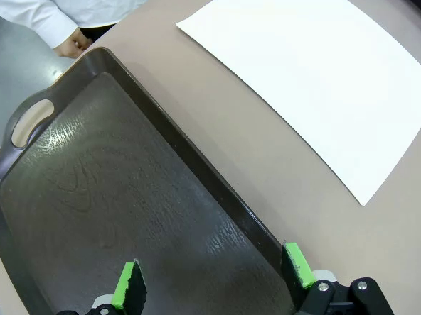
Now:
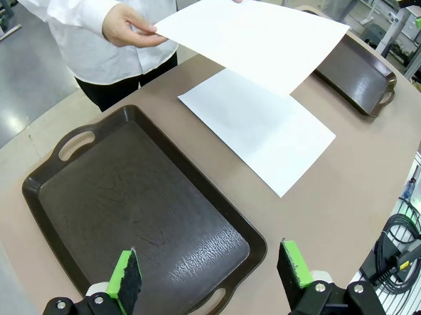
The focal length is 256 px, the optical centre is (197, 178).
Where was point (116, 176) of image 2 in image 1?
[79, 168]
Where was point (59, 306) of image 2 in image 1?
on the gripper
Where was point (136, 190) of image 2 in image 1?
[107, 192]
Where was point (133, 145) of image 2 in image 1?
[104, 114]
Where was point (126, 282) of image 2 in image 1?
on the gripper
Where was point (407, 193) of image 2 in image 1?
out of view
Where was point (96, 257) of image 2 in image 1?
[62, 290]
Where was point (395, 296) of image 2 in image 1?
out of view
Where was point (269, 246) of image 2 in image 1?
hidden
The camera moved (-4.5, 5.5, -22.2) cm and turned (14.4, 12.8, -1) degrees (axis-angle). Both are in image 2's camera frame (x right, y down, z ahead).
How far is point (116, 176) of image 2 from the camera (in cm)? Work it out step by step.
Match in image 1: (79, 168)
Lens distortion: too large to triangulate
Depth by eye ~ 45.6 cm
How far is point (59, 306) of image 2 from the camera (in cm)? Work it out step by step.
Match in image 1: it moves with the camera, so can't triangulate
Depth by eye ~ 8.2 cm
